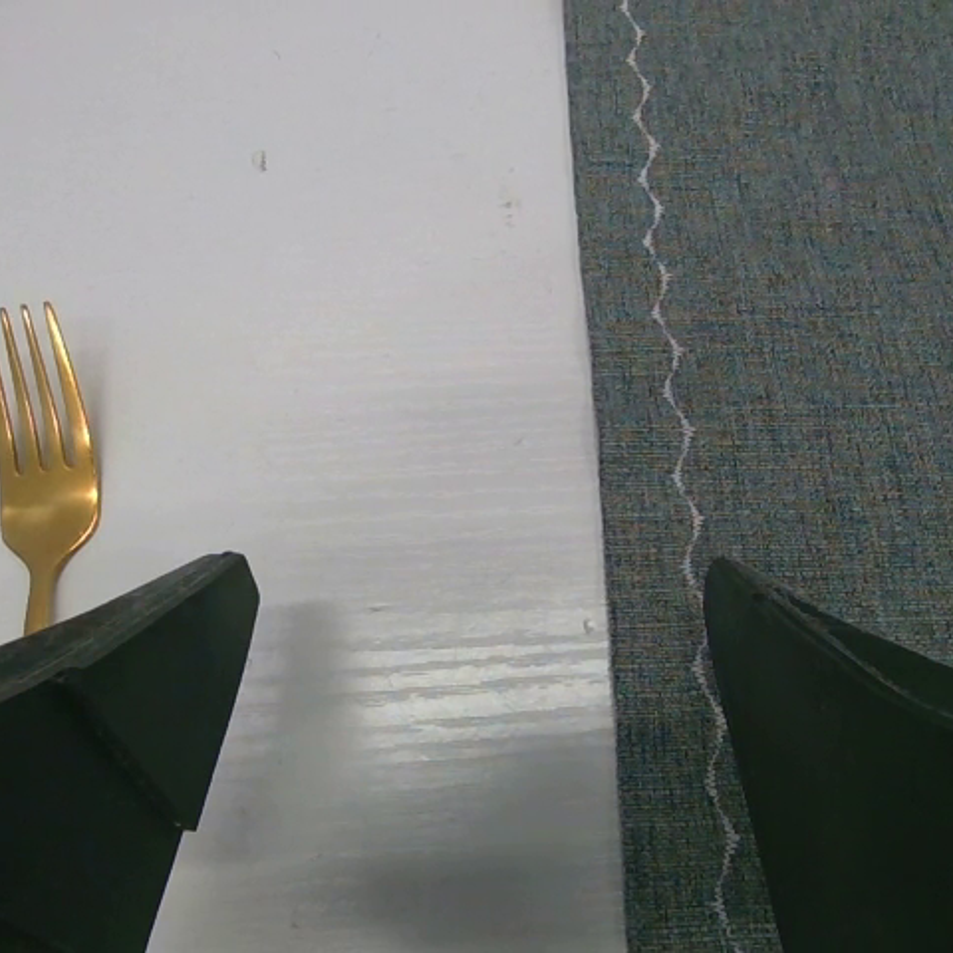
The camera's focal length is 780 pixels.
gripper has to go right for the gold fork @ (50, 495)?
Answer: no
